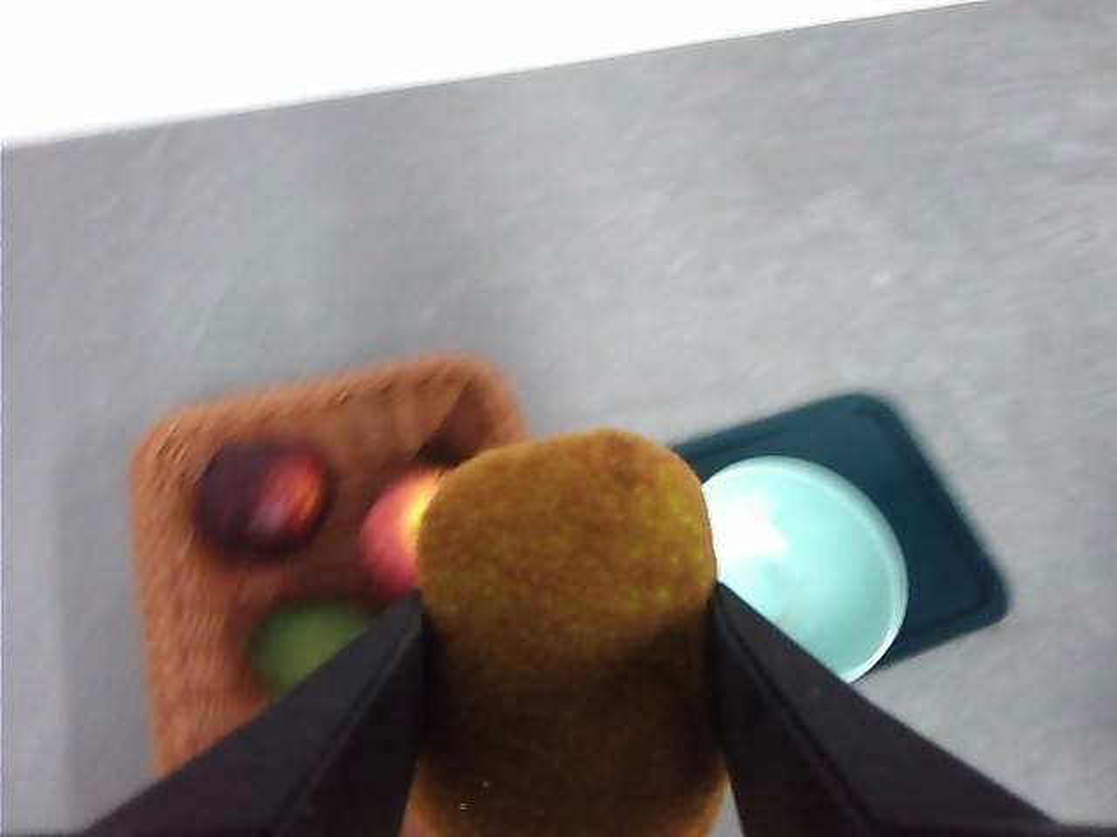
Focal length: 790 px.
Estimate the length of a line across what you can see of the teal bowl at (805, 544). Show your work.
Actual size ≈ 12.3 cm
Edge pixels: (714, 474), (900, 624)
Size in pixels = √((900 − 714)² + (624 − 474)²) = 239 px
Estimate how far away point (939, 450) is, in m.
0.52
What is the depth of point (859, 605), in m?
0.43
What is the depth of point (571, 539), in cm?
10.4
